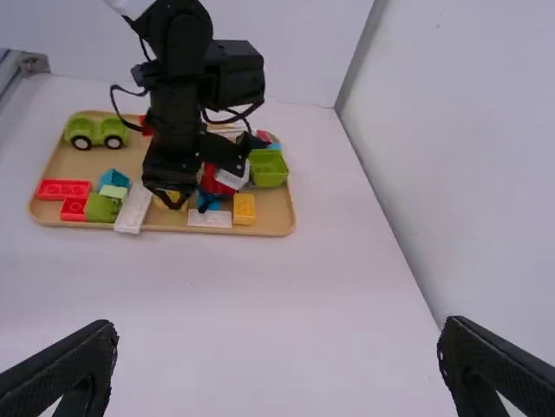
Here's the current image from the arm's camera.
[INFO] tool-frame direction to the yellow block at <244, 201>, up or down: Down
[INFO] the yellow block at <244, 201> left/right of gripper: Left
